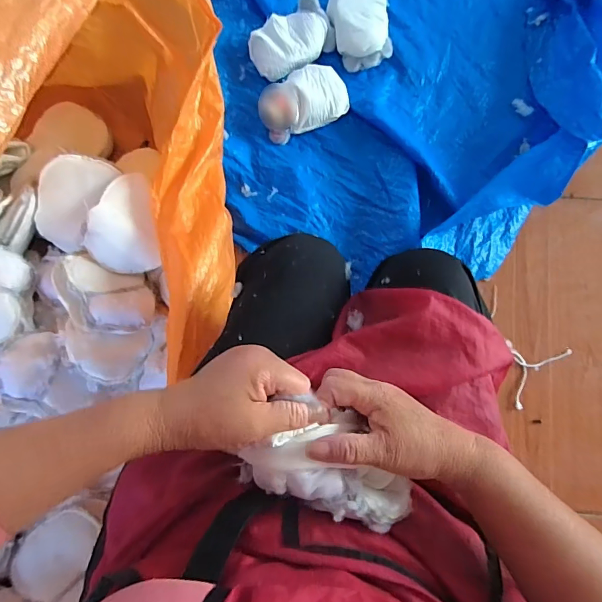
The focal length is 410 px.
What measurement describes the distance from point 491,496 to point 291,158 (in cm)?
71.8

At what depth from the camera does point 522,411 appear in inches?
29.20

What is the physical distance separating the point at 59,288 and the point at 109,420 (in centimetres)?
49.4

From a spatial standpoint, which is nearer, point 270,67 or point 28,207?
point 28,207

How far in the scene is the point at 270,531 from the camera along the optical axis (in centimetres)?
32.1

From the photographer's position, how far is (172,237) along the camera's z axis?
67.8 centimetres

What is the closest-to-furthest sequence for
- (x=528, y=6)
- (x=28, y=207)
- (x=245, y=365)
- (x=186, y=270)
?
(x=245, y=365) → (x=186, y=270) → (x=28, y=207) → (x=528, y=6)

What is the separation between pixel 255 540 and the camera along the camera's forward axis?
31.3 cm

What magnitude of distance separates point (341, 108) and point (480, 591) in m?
0.810

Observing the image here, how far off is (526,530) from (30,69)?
24.19 inches

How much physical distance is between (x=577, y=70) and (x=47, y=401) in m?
1.120

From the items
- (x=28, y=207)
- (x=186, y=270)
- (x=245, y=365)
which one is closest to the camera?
(x=245, y=365)

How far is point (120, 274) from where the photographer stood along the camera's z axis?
76.0 centimetres

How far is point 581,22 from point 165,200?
0.855 metres

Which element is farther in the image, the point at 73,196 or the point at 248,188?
the point at 248,188

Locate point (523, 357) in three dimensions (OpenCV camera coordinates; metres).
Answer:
(0.428, 0.108, 0.764)

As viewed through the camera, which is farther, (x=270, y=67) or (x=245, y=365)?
(x=270, y=67)

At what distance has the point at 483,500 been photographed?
12.09 inches

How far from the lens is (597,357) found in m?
0.752

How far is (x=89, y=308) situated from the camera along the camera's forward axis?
68.5 cm

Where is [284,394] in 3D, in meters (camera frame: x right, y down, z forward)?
(-0.013, 0.072, 0.317)

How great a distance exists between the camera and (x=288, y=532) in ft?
1.056

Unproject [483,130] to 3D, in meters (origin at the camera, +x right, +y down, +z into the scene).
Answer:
(0.382, -0.357, 0.827)
